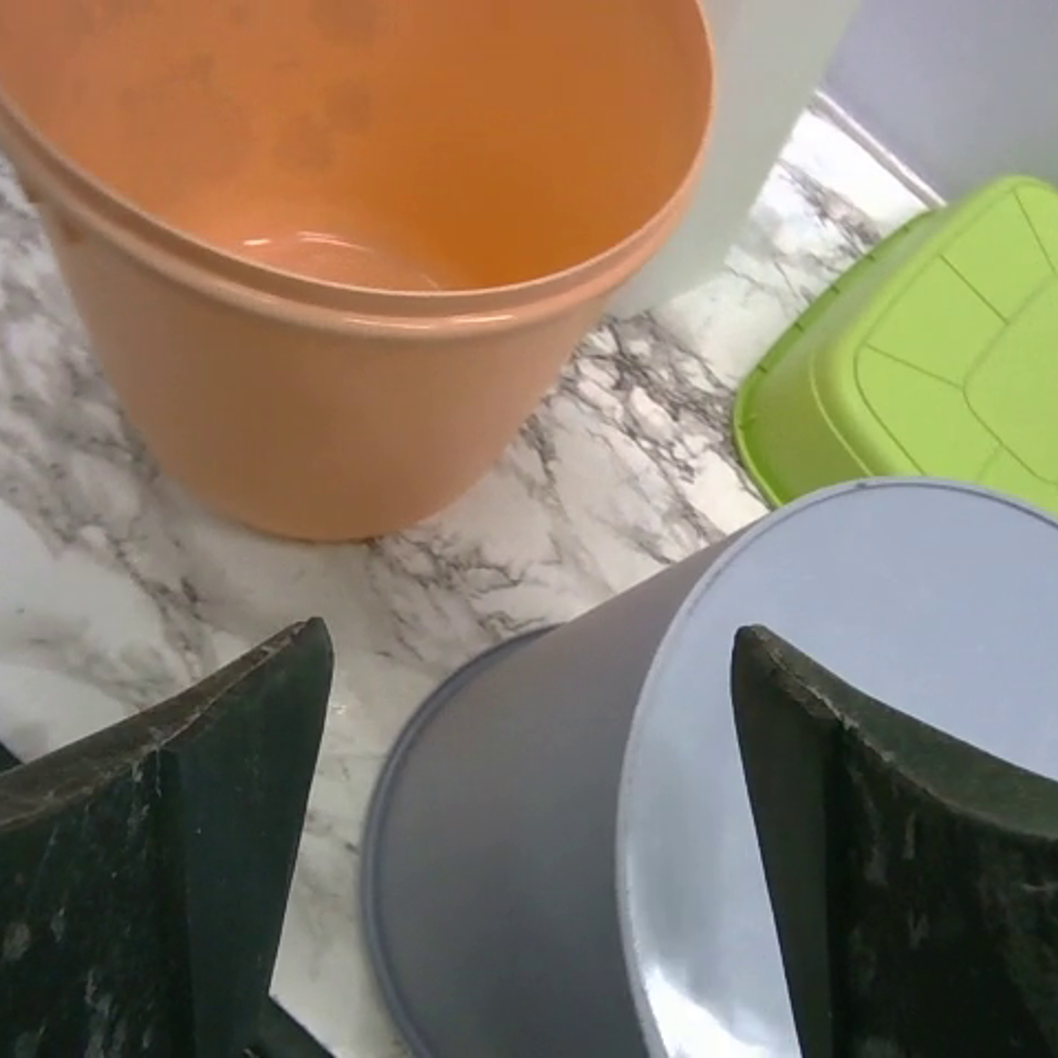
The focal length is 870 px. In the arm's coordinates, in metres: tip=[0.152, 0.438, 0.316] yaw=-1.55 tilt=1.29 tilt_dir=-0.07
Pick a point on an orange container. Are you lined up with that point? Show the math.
Orange container: pixel (344, 225)
Where the gripper would land if it went straight down: (376, 816)
Offset right in the picture ≈ -0.044 m
Offset up in the picture ≈ 0.325 m
Picture right, in the arm's axes = (cos(yaw), sin(yaw)) = (cos(-1.55), sin(-1.55)) = (0.021, -1.000)
Picture up, in the arm's axes = (-sin(yaw), cos(yaw)) = (1.000, 0.021)
Move = offset right × picture right + offset up × picture up = -0.044 × (0.021, -1.000) + 0.325 × (1.000, 0.021) = (0.324, 0.051) m
Goal = tip + move = (0.152, 0.438) + (0.324, 0.051) = (0.476, 0.489) m
Length of the move = √(0.324² + 0.051²) = 0.328 m
Lined up (within 0.02 m)? 0.328 ≥ 0.02, so no
